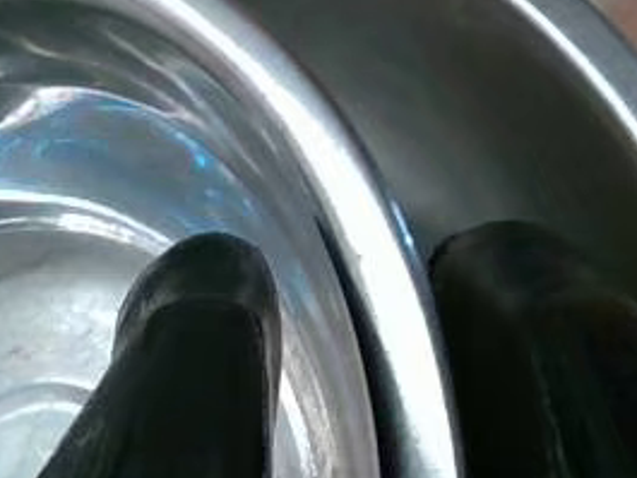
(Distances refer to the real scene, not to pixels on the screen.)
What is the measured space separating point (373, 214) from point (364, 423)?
0.02m

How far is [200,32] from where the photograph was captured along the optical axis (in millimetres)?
94

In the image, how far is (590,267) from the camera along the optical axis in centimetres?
8.2

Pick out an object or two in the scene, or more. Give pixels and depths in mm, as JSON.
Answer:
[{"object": "dish", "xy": [539, 56], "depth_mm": 117}]

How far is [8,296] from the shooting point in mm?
143

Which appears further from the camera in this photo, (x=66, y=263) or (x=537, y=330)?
(x=66, y=263)

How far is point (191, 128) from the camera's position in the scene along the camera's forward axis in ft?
0.39

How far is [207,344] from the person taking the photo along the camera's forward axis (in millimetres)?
73

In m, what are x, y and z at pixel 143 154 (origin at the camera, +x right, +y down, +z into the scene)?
(-0.024, -0.012, 0.130)

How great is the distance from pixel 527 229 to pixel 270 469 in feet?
0.12

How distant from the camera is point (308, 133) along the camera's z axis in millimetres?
87

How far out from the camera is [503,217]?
123mm

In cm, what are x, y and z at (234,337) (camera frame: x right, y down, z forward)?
(-0.7, 0.7, 7.5)

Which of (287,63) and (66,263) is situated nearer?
(287,63)

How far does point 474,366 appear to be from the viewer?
8.0 cm

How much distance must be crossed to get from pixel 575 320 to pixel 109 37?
0.07 m

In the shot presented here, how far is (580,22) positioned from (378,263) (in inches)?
2.02
